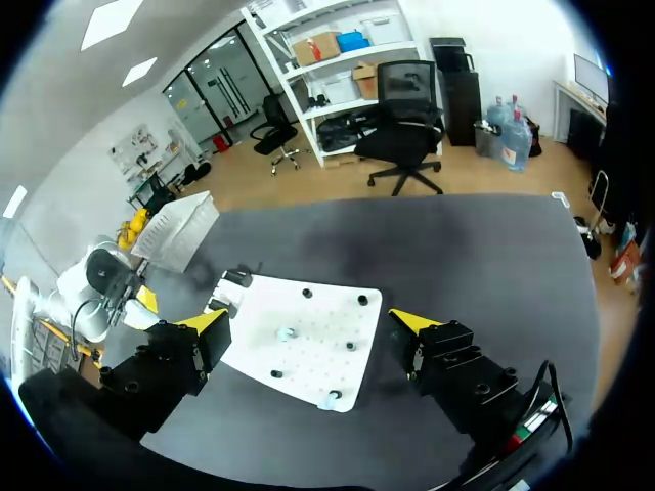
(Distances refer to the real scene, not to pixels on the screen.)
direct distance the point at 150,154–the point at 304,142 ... 3.6 metres
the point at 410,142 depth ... 1.1 metres
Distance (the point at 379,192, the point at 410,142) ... 0.5 metres
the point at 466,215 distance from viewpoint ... 0.3 metres
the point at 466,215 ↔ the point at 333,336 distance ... 0.3 metres
